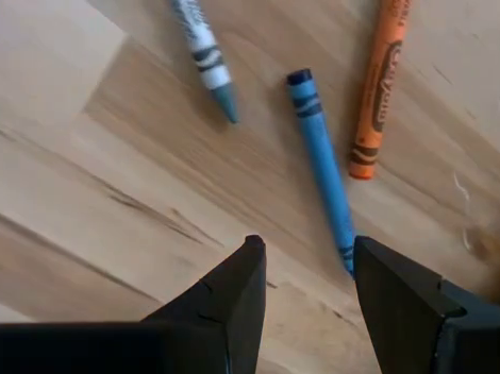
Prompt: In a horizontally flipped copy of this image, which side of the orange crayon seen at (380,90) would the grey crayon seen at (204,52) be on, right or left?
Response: right

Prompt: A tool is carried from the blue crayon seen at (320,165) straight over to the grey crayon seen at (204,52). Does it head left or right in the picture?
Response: left

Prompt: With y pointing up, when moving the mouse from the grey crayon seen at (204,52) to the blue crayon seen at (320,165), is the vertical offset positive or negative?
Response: negative

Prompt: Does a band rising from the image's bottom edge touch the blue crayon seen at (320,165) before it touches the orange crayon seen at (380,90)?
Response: yes

